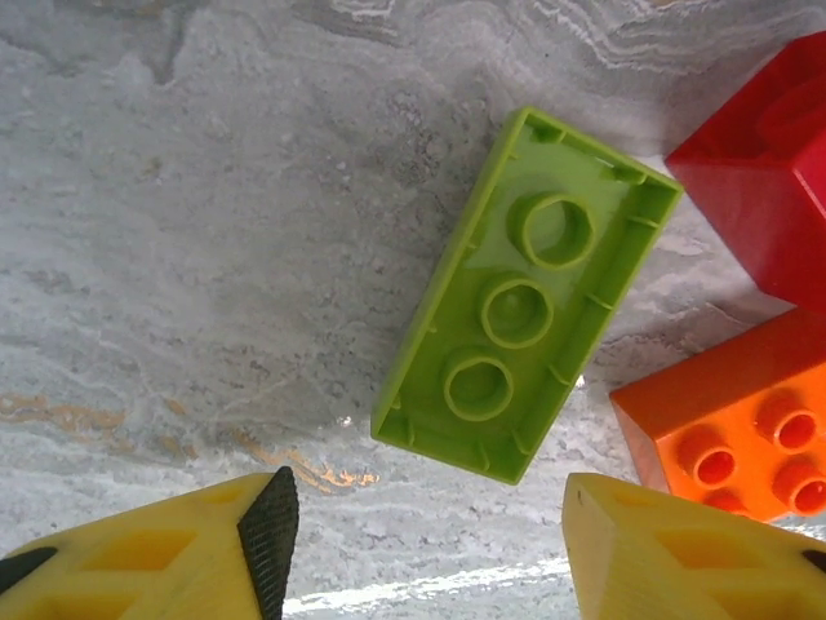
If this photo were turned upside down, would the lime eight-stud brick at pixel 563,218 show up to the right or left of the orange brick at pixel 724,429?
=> Right
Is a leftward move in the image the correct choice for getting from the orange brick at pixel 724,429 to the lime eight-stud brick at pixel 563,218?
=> Yes
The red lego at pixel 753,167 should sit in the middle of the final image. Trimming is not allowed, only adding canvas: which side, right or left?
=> Right
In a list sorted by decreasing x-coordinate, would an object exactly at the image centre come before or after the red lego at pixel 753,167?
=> After
